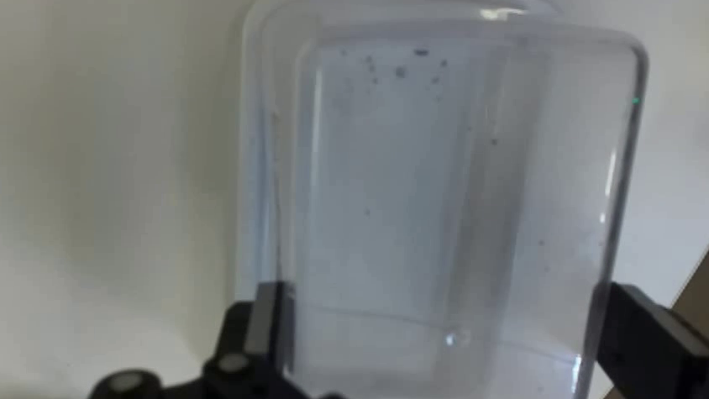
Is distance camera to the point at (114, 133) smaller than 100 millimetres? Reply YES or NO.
NO.
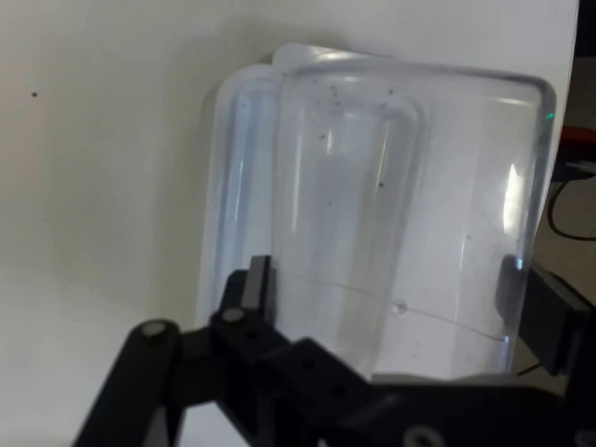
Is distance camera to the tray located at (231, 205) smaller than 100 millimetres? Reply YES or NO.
NO.
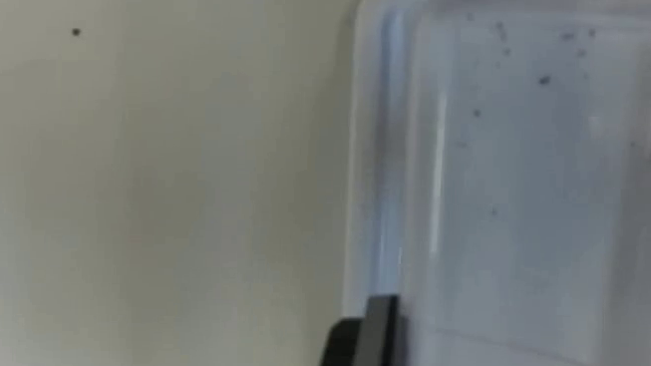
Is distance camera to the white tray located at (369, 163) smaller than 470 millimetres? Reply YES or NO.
YES.
